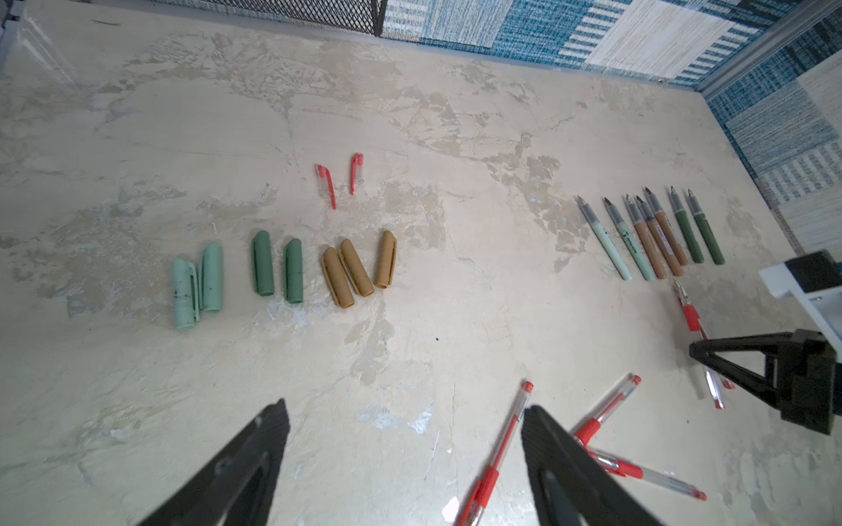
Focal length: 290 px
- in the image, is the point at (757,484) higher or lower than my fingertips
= lower
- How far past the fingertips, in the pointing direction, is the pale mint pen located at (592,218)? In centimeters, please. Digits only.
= 32
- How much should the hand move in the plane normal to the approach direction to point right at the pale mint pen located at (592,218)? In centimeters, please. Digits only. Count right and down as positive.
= 27, 5
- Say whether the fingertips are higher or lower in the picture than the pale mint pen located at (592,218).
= lower
